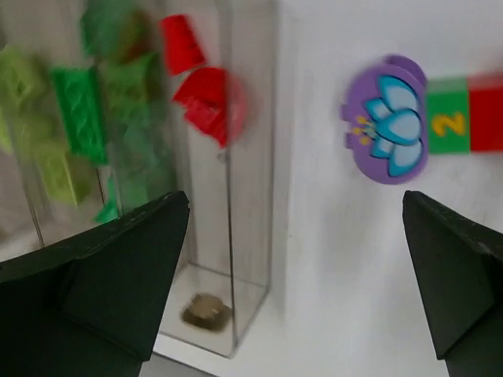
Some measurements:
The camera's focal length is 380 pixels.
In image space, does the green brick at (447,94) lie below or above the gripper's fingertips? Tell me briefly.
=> In the image, the green brick at (447,94) is above the gripper's fingertips.
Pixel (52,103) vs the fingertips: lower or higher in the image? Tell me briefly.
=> Pixel (52,103) is higher in the image.
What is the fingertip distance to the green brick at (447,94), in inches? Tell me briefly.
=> Something like 3.5 inches.
